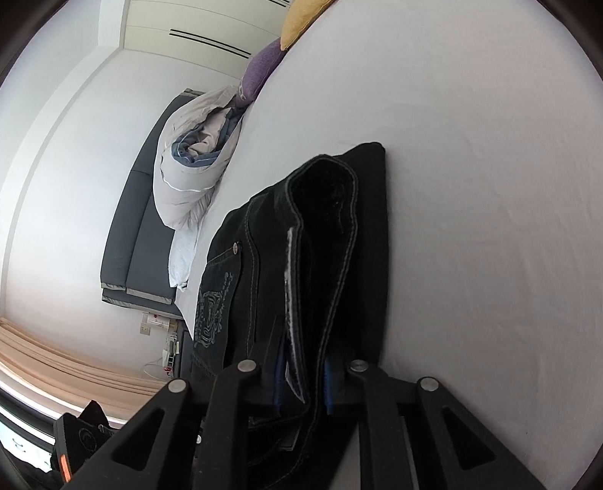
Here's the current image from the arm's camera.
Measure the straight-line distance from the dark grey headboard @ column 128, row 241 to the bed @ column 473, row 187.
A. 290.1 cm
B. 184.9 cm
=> B
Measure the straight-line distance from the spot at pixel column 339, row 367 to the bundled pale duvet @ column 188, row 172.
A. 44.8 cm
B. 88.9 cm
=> B
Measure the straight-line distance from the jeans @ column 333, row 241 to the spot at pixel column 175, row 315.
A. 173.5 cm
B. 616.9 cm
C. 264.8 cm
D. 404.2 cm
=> A
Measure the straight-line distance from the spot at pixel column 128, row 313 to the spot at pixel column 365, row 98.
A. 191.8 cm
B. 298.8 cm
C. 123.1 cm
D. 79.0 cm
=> A
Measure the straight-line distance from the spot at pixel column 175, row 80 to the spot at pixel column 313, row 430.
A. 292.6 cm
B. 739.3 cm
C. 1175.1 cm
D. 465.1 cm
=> A
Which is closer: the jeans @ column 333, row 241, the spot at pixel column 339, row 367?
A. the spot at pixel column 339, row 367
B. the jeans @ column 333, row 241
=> A
